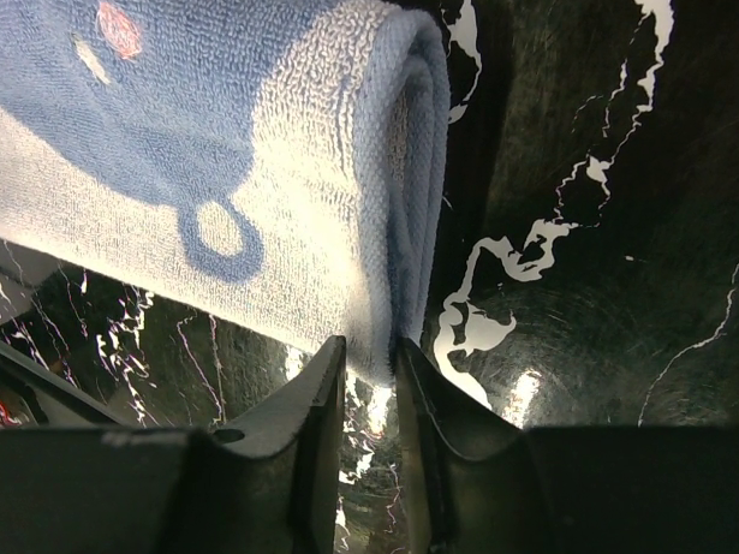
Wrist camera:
1. Point (273,540) — depth?
0.063 m
2. Depth check: which is nearer the camera, point (58,433) or point (536,220)?
point (58,433)
3. How much deeper does point (167,232) sit in the image than point (594,379)?
0.038 m
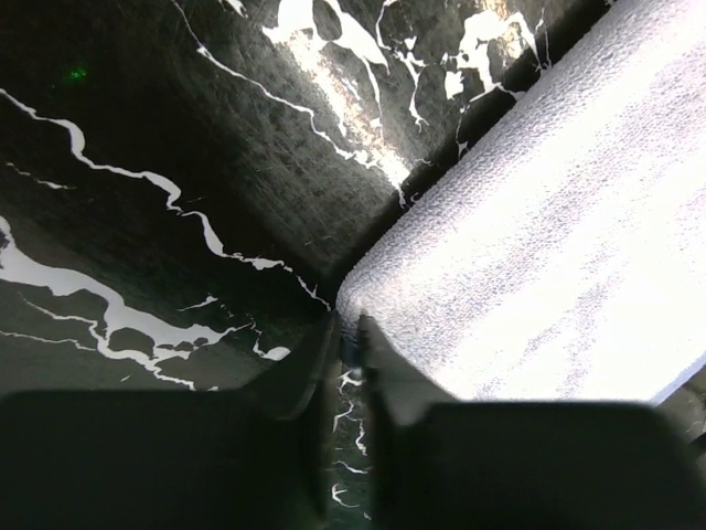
4. Point (442,223) — depth?
0.138 m
5. Depth check: which is nearer the camera, point (200,73) or point (559,115)?
point (200,73)
6. How much deeper does point (380,273) sit in the image than point (259,102)?
0.031 m
